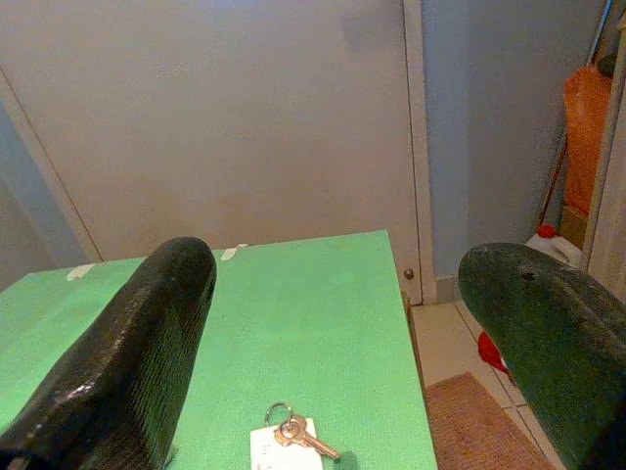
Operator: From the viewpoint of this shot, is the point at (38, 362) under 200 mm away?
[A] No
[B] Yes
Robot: [A] No
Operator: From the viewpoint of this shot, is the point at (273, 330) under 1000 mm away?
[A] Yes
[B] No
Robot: [A] Yes
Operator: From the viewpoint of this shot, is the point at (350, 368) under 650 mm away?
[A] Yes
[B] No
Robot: [A] Yes
